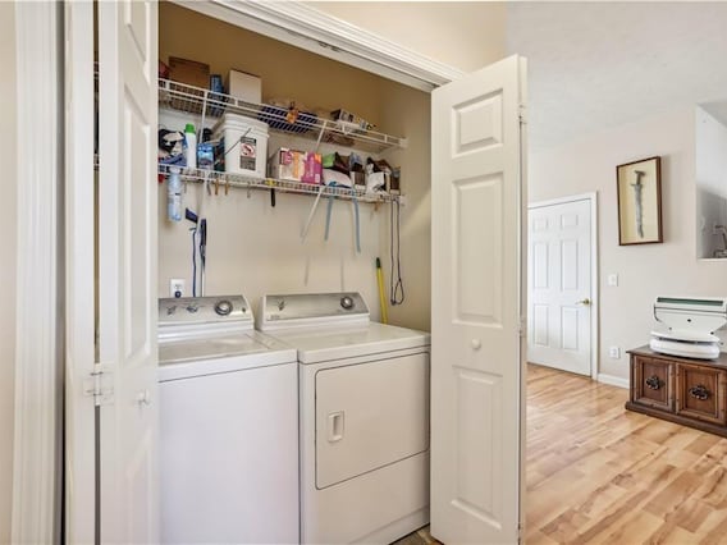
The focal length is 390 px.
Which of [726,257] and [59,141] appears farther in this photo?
[726,257]

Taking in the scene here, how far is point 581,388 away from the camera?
3939 mm

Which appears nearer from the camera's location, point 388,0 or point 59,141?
point 59,141

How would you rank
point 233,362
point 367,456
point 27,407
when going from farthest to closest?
point 367,456
point 233,362
point 27,407

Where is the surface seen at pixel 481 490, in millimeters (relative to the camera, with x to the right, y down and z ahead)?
(471, 869, 1564)

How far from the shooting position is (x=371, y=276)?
2.54m

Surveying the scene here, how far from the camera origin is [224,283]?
2041mm

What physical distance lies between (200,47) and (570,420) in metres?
3.60

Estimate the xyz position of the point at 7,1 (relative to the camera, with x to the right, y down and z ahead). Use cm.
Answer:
(-79, -60, 86)

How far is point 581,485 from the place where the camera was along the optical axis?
2.20m

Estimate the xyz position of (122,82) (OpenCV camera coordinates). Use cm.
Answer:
(-46, -36, 74)

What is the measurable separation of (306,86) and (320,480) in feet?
6.90

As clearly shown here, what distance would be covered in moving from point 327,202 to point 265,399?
1276mm

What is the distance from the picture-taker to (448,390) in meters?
1.68

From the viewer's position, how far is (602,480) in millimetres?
2255

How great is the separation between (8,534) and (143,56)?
3.76ft

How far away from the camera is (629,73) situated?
2.91m

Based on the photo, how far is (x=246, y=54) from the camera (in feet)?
7.03

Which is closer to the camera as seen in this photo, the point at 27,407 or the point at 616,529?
the point at 27,407

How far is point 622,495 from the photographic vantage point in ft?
6.91

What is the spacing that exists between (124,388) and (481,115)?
1479 mm

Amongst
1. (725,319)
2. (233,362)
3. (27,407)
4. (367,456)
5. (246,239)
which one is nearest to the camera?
(27,407)

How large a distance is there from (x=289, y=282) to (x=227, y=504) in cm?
117
